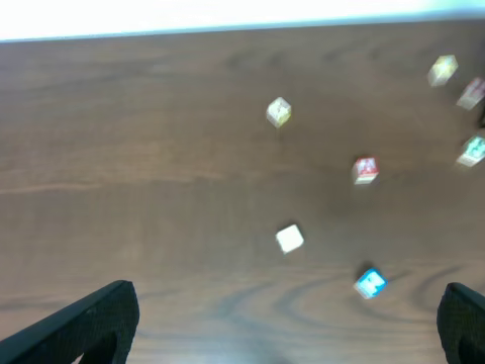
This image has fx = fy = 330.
Operator: Listing the block located at (288, 237) and the cube located at (365, 168) by position from left to right, someone accidentally reversed the order. Which ended up first, the cube located at (365, 168) or the block located at (288, 237)?
1: the block
2: the cube
Robot: 2
Operator: If this photo were mirrored left-to-right, would the block located at (288, 237) then appear to the right of the cube located at (365, 168)?
1: no
2: yes
Robot: 2
